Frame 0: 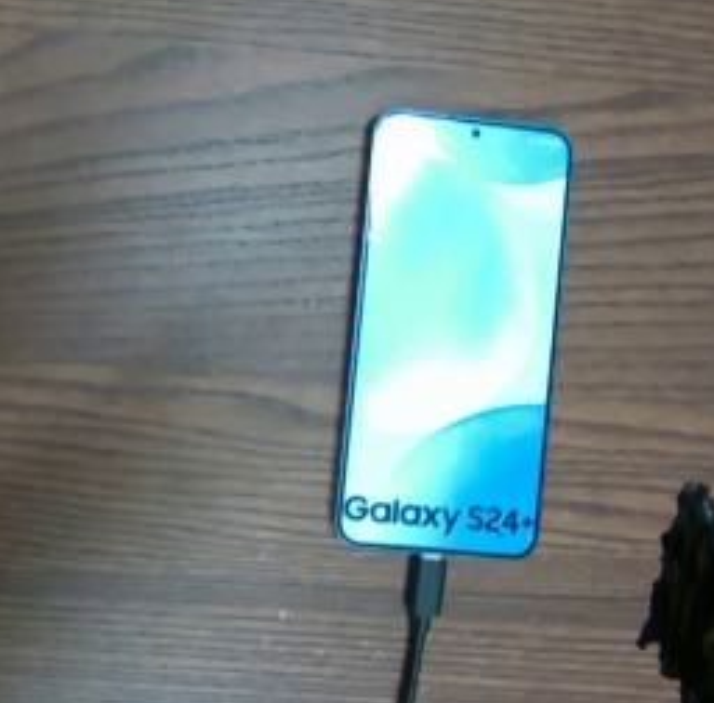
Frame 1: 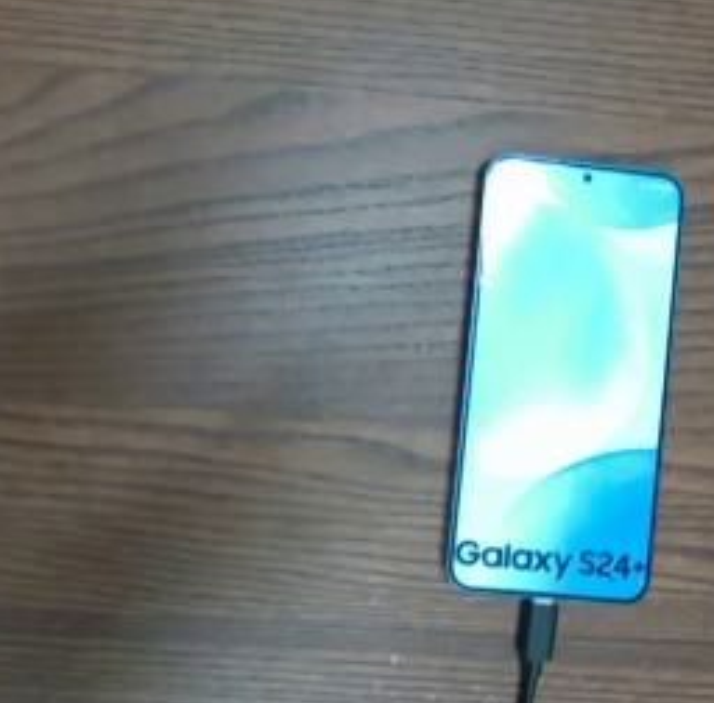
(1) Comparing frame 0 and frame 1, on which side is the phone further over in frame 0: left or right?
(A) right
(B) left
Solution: (B)
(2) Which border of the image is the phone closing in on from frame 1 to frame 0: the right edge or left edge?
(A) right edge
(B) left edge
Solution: (B)
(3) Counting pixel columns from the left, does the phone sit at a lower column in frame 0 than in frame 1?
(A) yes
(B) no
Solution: (A)
